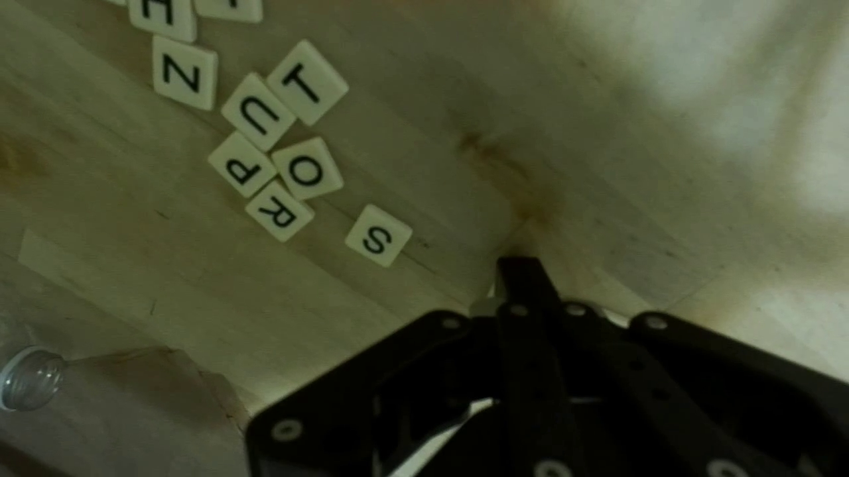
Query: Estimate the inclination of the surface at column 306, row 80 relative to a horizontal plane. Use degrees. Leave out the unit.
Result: 2
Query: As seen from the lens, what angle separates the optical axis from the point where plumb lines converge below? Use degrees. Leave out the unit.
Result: 34
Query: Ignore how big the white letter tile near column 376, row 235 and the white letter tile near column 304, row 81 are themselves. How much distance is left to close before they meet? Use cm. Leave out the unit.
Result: 3
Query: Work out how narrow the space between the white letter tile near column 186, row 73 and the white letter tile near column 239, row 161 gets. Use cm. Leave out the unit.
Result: 1
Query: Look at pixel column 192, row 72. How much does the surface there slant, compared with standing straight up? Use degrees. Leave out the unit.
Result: 88
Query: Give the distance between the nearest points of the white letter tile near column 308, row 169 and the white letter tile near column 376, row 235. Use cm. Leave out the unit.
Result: 1
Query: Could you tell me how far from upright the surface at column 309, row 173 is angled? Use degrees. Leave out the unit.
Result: 88
